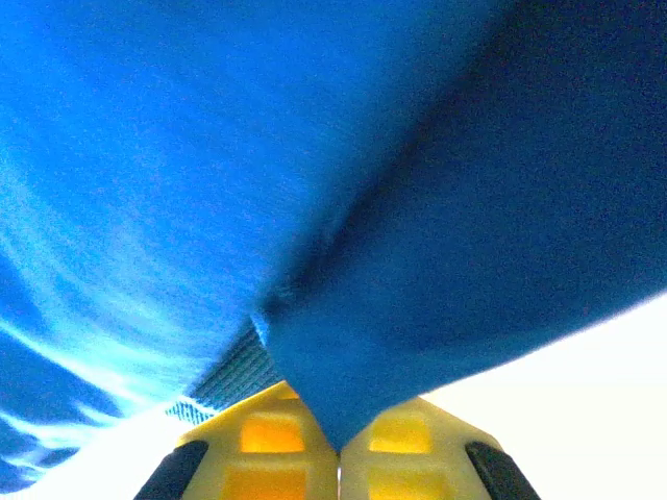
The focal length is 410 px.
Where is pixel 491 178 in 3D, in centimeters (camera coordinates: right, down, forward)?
(2.5, -1.1, 6.3)

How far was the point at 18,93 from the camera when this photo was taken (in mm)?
63

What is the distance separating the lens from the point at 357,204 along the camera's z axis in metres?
0.07

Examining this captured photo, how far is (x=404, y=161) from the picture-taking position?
6.7cm

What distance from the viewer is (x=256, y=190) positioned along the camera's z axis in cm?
7.0

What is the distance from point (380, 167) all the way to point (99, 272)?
61 mm

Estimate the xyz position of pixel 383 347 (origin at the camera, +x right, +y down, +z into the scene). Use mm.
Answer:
(9, 17, 73)

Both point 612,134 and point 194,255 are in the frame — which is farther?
point 194,255

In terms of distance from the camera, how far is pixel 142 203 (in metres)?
0.07

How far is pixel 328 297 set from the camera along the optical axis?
0.252ft

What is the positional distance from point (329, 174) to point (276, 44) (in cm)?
2.1

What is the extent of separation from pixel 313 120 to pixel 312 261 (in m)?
0.03

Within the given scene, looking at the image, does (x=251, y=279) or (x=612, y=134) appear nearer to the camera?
(x=612, y=134)

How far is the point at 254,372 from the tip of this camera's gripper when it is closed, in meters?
0.02

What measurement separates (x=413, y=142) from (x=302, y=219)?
23mm

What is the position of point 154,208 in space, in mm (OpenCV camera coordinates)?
(-32, -7, 73)

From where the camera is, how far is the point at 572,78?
0.184 ft

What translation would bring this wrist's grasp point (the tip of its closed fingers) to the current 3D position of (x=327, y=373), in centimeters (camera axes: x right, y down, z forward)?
(-0.2, -1.0, -1.7)

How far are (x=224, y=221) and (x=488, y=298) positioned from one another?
4.7cm

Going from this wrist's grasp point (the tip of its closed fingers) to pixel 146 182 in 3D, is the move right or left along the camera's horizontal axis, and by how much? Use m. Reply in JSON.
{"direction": "left", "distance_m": 0.033}

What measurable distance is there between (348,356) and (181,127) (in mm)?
48

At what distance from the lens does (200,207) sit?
0.236 feet

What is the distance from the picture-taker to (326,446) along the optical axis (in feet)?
0.21
